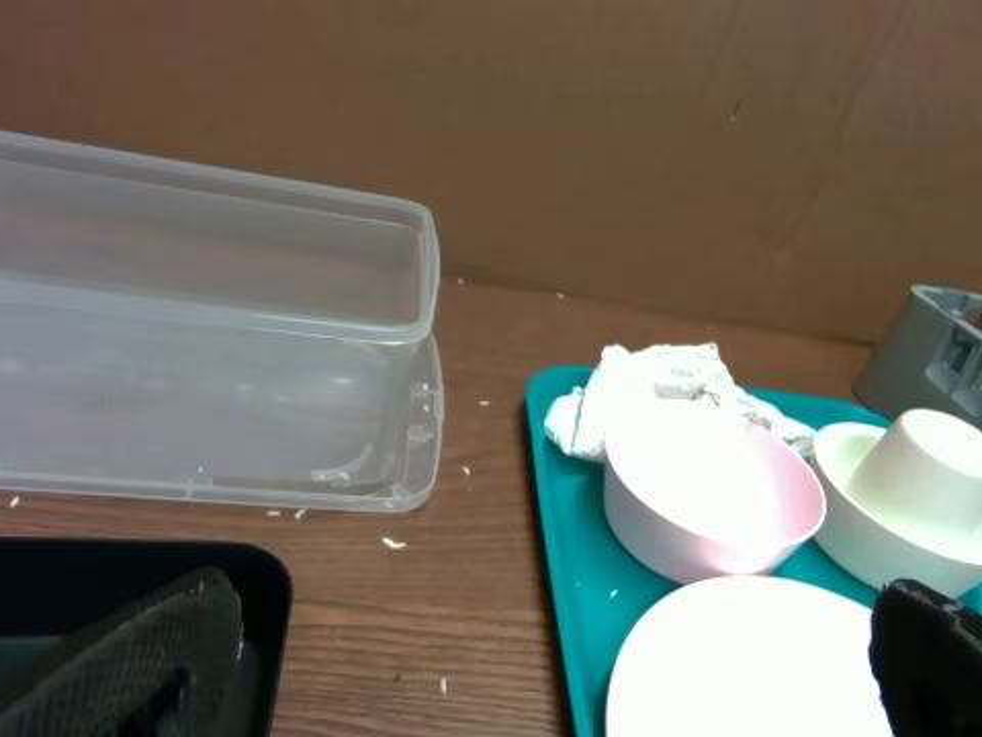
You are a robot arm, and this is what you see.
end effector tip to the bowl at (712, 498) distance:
295 millimetres
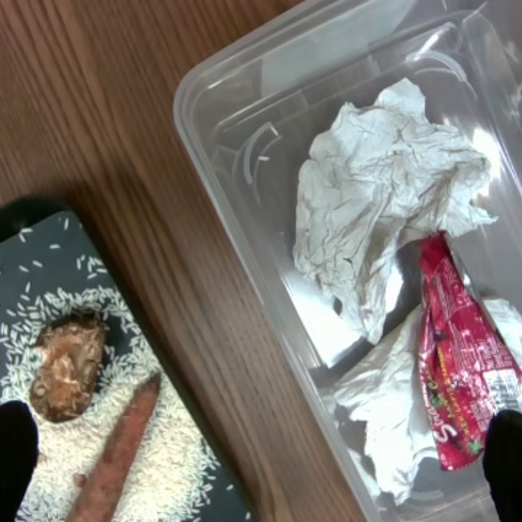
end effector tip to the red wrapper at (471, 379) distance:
218 millimetres
